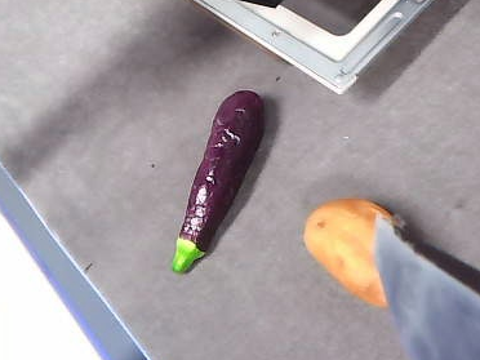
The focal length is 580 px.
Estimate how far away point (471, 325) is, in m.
0.10
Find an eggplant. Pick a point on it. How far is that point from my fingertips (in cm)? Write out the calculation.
Where the fingertips would meet: pixel (182, 236), depth ≈ 13.4 cm
Eggplant: pixel (223, 154), depth ≈ 49.2 cm
Ahead = object depth − fingertip depth = 49.2 − 13.4 = 35.8 cm
Right of the fingertips ≈ 3.5 cm
Down from the fingertips ≈ 0.0 cm
Distance = √(ahead² + right² + down²) = √(35.8² + 3.5² + 0.0²) = 36.0 cm
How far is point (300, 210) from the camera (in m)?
0.48
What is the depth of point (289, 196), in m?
0.49
